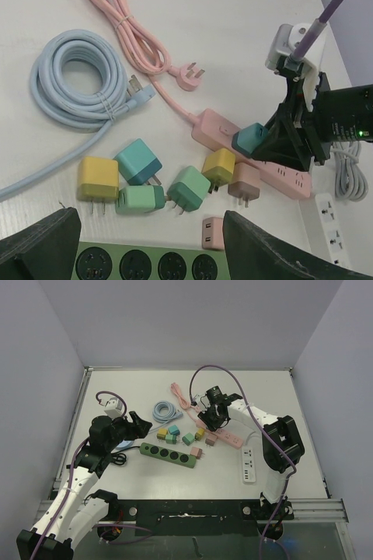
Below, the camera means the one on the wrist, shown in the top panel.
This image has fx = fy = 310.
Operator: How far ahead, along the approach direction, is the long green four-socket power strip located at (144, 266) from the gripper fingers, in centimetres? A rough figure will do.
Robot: Still 5 cm.
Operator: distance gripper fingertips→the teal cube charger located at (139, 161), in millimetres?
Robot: About 210 mm from the teal cube charger located at (139, 161).
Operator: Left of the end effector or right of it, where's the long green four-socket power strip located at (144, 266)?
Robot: The answer is left.
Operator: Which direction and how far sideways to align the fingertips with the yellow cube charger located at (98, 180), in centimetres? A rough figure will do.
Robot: Probably 6 cm left.
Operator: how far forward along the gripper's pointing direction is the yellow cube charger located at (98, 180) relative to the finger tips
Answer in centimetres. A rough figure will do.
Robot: About 12 cm, forward only.
